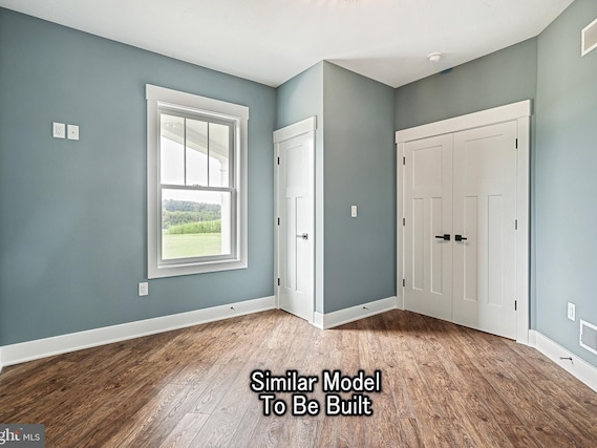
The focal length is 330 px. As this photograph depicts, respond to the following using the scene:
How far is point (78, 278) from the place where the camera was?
2879 mm

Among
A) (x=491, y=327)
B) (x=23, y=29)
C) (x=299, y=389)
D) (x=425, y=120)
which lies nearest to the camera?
(x=299, y=389)

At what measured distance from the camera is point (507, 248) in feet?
9.91

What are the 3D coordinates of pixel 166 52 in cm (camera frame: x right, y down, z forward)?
(-127, -165, 325)

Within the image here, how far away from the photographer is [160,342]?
9.87 feet

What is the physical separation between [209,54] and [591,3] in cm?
304

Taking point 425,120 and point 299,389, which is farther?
point 425,120

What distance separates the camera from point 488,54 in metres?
3.14

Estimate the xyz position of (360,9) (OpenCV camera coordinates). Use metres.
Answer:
(0.48, -1.64, 2.54)

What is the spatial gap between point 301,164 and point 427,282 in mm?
1942

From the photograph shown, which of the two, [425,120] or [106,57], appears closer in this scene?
[106,57]

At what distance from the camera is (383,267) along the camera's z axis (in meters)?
3.92

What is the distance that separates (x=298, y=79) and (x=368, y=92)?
31.7 inches

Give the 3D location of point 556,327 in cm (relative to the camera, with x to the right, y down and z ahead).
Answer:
(204, 82, 257)

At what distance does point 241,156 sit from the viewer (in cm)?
381

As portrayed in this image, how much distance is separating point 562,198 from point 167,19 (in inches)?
134

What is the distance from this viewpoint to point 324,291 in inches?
133

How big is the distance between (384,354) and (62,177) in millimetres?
3024

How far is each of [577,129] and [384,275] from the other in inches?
89.5

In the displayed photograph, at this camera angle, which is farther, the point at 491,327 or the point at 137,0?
the point at 491,327

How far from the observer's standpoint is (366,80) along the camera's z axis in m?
3.72

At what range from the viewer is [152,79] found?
3229 mm

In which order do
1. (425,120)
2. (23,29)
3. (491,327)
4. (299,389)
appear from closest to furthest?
(299,389) → (23,29) → (491,327) → (425,120)
